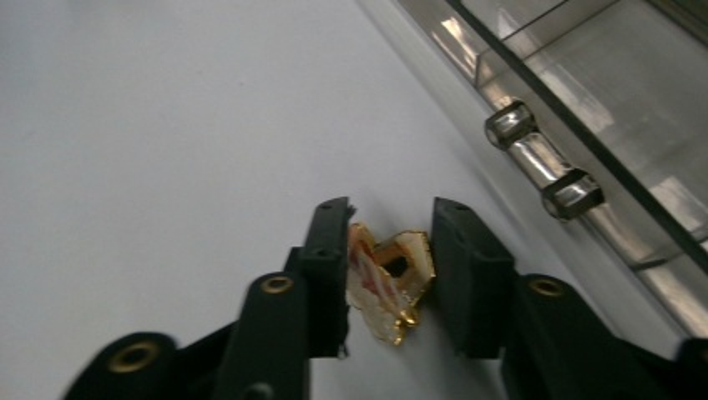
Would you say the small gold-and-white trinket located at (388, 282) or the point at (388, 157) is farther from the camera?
point at (388, 157)
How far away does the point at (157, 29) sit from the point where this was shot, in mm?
175
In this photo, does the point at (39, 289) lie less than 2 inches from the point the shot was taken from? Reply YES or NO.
NO
